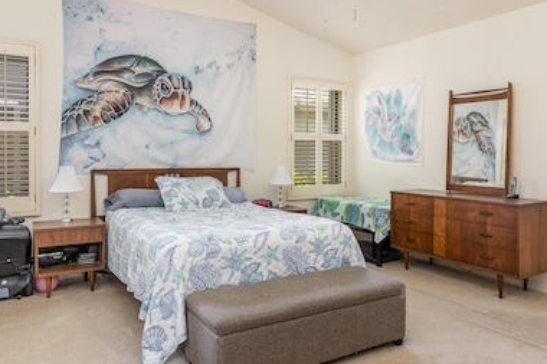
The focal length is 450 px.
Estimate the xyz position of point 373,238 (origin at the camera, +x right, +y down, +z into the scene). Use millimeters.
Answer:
(1117, 618, 5023)

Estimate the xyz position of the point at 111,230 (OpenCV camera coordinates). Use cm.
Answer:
(-143, 43, 405)

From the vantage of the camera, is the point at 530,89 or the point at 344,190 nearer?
the point at 530,89

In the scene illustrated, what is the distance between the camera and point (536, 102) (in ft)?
13.0

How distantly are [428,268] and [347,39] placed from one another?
2.89 m

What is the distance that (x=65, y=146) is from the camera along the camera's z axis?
14.4ft

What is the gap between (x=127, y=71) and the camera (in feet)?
15.2

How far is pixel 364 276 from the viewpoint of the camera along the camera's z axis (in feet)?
9.67

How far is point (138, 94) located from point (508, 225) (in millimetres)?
3729

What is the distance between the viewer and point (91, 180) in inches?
179

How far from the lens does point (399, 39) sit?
205 inches

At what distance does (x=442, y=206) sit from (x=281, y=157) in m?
2.08

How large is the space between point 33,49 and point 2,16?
1.20ft

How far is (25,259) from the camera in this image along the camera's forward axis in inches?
150

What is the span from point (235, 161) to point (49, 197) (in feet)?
6.43

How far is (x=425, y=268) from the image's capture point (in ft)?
15.8

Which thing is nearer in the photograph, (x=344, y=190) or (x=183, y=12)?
(x=183, y=12)

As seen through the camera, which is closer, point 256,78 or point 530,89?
point 530,89

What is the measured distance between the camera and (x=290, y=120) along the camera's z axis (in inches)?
221

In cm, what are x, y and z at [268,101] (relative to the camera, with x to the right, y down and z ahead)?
(-6, -99, 548)

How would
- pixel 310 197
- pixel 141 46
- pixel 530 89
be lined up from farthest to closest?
pixel 310 197
pixel 141 46
pixel 530 89

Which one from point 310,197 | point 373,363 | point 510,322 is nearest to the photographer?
point 373,363

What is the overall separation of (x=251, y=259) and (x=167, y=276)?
55 cm
